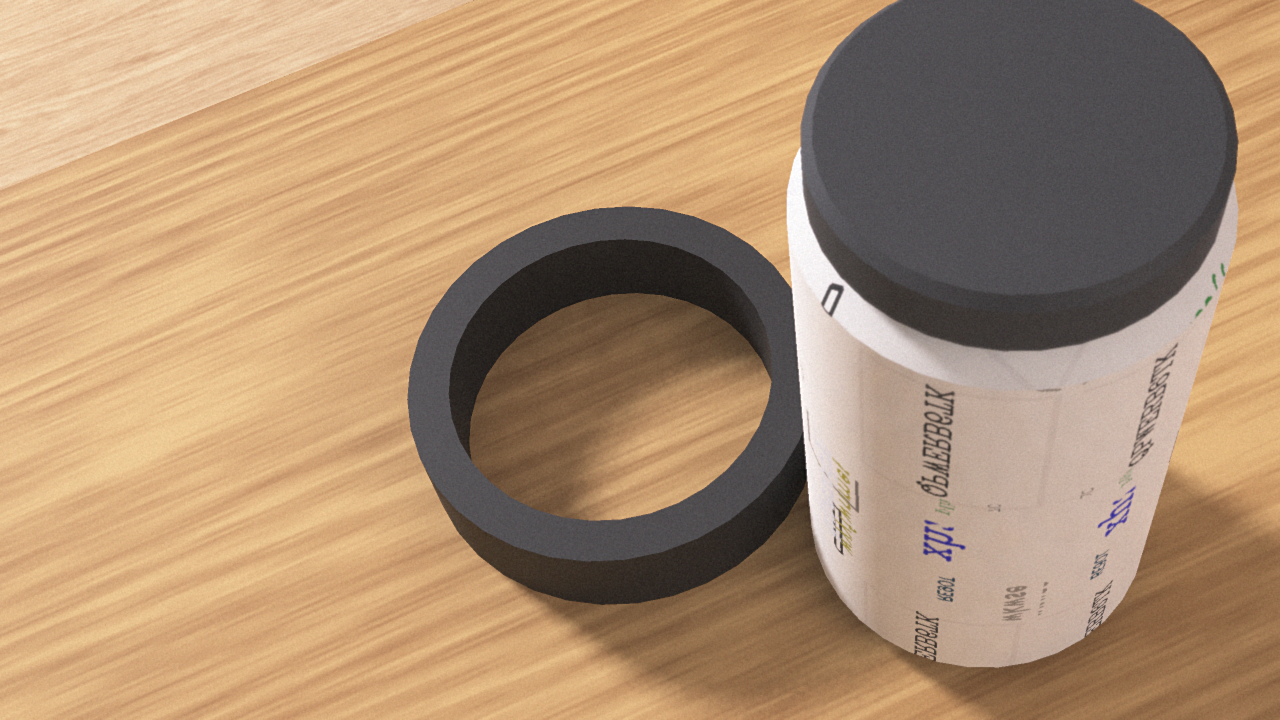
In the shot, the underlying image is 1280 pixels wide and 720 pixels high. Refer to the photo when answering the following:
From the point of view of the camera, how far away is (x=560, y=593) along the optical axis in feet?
1.313

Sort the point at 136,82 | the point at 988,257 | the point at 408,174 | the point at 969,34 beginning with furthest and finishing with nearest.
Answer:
the point at 136,82
the point at 408,174
the point at 969,34
the point at 988,257

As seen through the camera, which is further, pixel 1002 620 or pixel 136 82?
pixel 136 82

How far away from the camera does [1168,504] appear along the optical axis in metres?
0.397

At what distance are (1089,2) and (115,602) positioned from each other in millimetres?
265

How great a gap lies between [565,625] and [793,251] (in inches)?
5.48

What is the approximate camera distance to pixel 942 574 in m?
0.339

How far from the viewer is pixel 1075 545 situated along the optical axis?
32.9cm

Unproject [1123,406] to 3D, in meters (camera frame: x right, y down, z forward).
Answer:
(0.080, 0.008, 0.286)

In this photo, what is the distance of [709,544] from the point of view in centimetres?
38.6

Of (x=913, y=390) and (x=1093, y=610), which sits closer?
(x=913, y=390)

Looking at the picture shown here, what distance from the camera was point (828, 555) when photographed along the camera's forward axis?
0.379 m

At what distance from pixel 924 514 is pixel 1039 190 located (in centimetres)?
7.5

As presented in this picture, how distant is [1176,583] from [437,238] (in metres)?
0.205

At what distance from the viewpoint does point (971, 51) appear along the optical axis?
0.286 meters

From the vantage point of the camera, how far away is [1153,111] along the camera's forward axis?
0.275 meters

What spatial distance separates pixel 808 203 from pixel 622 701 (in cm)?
15.0

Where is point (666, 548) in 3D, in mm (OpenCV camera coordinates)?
(6, 41, 380)

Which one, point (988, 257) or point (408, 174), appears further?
point (408, 174)

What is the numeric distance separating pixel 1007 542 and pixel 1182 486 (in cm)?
9.5

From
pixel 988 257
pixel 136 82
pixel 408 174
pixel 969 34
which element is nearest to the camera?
pixel 988 257

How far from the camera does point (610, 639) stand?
0.396 m

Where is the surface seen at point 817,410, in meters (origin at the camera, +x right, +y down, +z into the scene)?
(0.033, 0.009, 0.325)
